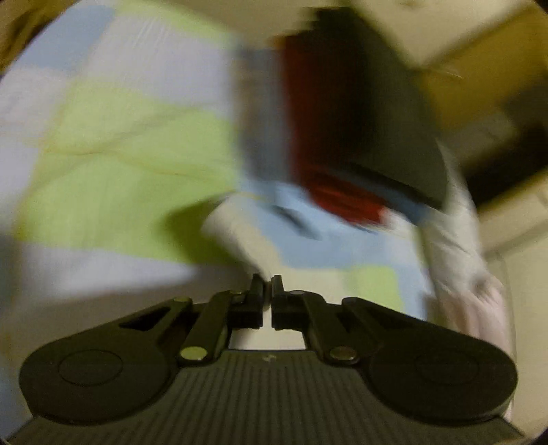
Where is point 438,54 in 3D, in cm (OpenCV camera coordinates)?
(106.9, -102.4, 107.2)

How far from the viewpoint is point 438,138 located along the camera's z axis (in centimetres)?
26.9

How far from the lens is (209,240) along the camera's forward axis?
192mm

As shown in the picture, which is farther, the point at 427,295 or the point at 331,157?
the point at 427,295

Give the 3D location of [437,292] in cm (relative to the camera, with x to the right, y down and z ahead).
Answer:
(37.6, 16.2, 45.4)

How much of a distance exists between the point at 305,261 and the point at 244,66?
10.38 inches

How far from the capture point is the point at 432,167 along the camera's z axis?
0.24m

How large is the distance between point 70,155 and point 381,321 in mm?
199

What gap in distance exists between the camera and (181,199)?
0.615 ft

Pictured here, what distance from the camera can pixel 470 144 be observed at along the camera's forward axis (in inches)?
67.25

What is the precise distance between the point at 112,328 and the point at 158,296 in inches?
3.61

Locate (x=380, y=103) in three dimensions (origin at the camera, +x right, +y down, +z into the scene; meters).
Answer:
(0.094, -0.096, 0.181)

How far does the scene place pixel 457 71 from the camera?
114.6cm

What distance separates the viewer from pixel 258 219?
9.35 inches

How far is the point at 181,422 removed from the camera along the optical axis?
0.04 m

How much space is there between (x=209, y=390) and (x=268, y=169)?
8.53 inches

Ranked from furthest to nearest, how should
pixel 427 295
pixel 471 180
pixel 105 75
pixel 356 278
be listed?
1. pixel 471 180
2. pixel 427 295
3. pixel 356 278
4. pixel 105 75

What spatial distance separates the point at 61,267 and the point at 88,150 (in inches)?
3.28

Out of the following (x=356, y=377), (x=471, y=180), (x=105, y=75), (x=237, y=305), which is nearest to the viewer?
(x=356, y=377)

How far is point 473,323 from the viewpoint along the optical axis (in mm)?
371

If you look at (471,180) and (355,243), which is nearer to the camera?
(355,243)

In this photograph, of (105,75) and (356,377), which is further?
(105,75)

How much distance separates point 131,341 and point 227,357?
0.094 ft
